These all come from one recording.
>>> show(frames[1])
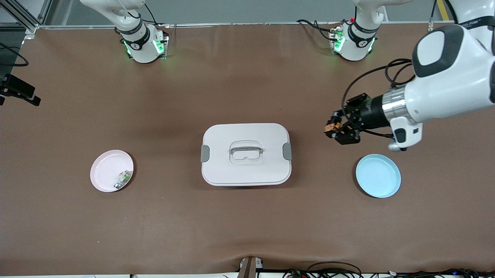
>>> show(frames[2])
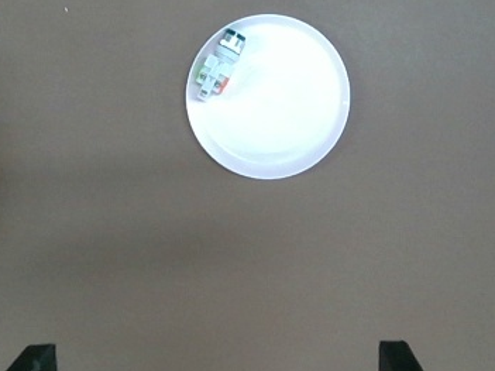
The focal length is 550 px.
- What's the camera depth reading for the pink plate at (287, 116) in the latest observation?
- 62.4 centimeters
